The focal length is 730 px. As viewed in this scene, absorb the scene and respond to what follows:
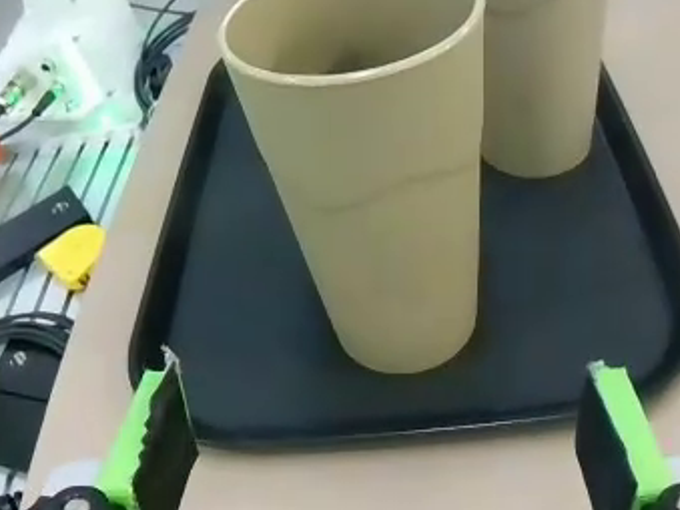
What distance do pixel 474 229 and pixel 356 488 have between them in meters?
0.112

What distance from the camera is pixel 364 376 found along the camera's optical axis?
31.2 cm

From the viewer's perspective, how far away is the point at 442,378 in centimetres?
30.3

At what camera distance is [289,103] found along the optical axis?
0.202 meters

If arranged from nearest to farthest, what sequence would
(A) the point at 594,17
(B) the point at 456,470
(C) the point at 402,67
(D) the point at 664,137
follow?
(C) the point at 402,67, (B) the point at 456,470, (A) the point at 594,17, (D) the point at 664,137

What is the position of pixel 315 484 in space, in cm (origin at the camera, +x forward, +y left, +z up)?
(28.5, 1.0, -9.3)

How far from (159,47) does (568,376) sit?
649 mm

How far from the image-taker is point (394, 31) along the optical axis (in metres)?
0.261

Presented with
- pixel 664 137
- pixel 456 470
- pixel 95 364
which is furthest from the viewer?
pixel 664 137

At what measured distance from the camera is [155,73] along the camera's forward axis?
0.766 meters

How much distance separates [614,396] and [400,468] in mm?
173

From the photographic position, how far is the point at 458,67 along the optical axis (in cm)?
20.3

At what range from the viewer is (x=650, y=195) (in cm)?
34.1

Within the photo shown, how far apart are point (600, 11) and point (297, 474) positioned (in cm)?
24.7

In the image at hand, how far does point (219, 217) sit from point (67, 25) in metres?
0.446

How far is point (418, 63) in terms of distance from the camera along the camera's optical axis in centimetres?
19.3

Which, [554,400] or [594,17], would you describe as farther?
[594,17]

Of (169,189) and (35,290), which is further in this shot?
(35,290)

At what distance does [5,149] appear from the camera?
0.753 metres

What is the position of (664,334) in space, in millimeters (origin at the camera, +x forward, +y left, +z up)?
(294, -140, -37)

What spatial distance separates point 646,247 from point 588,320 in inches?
2.13

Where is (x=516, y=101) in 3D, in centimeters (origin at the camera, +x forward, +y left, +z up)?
(34.3, -8.6, 7.4)
